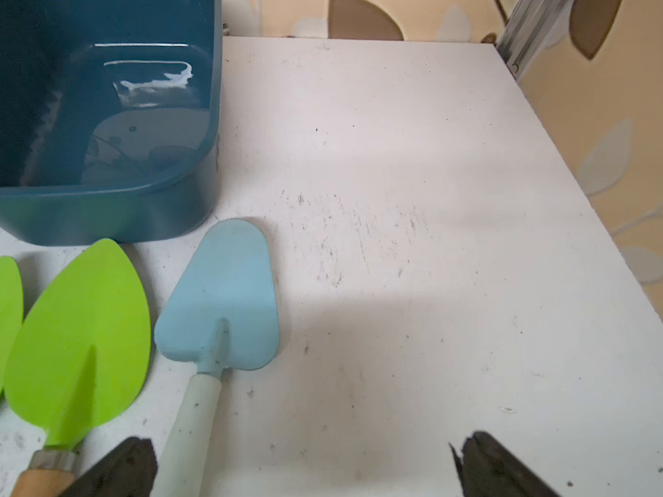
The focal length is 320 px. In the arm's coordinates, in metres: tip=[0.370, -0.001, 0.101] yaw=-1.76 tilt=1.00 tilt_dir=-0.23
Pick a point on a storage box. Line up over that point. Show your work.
Storage box: pixel (59, 120)
Spot straight below the gripper: (290, 466)
Offset right in the picture ≈ -0.206 m
Offset up in the picture ≈ 0.240 m
Picture right, in the arm's axes = (cos(yaw), sin(yaw)) = (cos(-1.76), sin(-1.76)) = (-0.188, -0.982)
Picture up, in the arm's axes = (-sin(yaw), cos(yaw)) = (0.982, -0.188)
Move = offset right × picture right + offset up × picture up = -0.206 × (-0.188, -0.982) + 0.240 × (0.982, -0.188) = (0.274, 0.157) m
Goal = tip + move = (0.370, -0.001) + (0.274, 0.157) = (0.644, 0.156) m
Distance to move = √(0.274² + 0.157²) = 0.316 m
Lined up before moving (within 0.02 m)? 0.316 ≥ 0.02, so no
